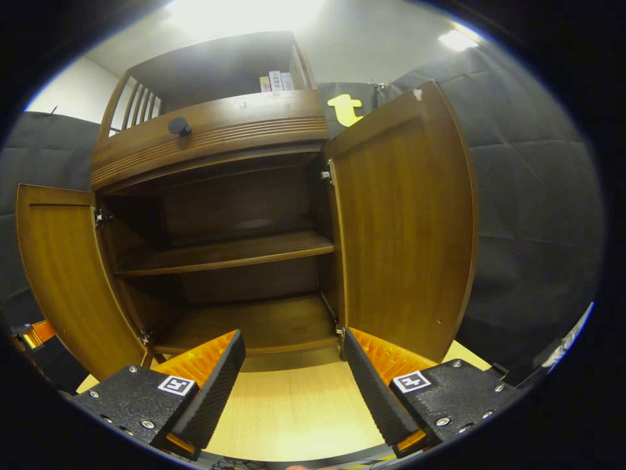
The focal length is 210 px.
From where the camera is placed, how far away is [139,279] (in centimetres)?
43.2

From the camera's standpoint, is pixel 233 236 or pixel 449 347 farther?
pixel 233 236

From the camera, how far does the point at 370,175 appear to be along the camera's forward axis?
25.1 centimetres

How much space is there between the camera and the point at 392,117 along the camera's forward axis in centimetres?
17.2

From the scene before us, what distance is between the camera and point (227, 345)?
0.367ft

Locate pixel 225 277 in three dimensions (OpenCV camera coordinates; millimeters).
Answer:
(-323, 182, 713)

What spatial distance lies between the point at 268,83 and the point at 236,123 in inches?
13.74

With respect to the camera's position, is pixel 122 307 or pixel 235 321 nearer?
pixel 122 307

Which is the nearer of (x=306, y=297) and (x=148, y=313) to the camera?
(x=148, y=313)

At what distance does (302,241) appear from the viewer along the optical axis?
0.489 meters

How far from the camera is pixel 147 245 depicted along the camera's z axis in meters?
0.507

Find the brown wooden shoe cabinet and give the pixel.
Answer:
(213, 140)

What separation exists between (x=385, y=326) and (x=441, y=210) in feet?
0.678

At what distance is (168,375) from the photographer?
0.190ft

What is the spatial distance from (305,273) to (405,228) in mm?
598

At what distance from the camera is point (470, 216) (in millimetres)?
123

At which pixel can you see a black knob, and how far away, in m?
(178,125), 0.249 m

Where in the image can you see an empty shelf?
(226,254)

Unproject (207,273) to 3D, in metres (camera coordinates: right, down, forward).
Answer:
(-0.393, 0.165, 0.696)

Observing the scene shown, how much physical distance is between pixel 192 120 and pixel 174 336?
64.1cm
